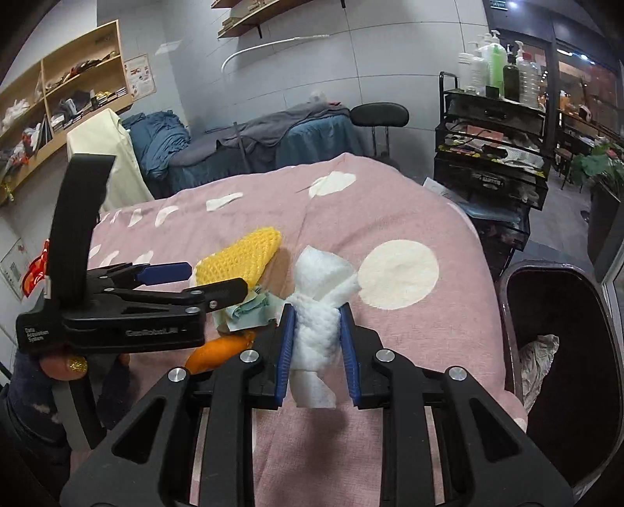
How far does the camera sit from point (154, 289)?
24.5 cm.
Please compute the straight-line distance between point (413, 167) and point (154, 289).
131.6 cm.
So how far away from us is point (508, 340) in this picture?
16.2 cm.
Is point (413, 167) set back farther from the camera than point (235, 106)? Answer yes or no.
No.
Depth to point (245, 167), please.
92.9 cm.
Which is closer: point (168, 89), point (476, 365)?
Point (476, 365).
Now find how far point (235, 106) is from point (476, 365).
223.5 cm.
